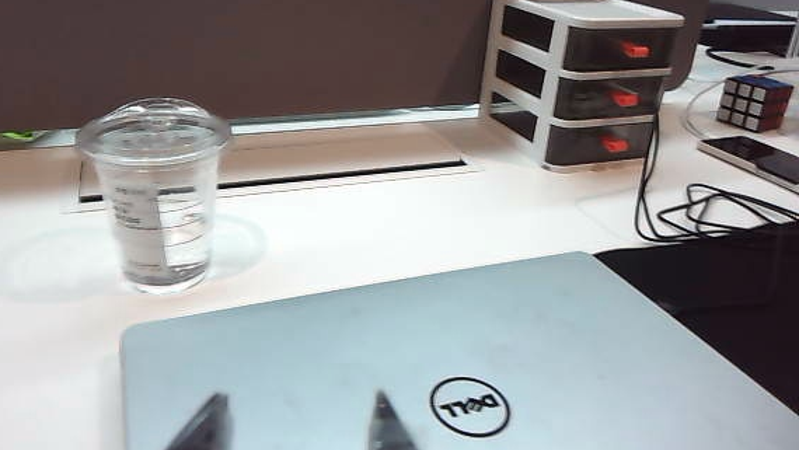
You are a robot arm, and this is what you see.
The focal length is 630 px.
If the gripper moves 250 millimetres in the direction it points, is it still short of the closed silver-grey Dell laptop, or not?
no
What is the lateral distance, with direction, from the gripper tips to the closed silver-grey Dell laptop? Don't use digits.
seventy-six millimetres to the right
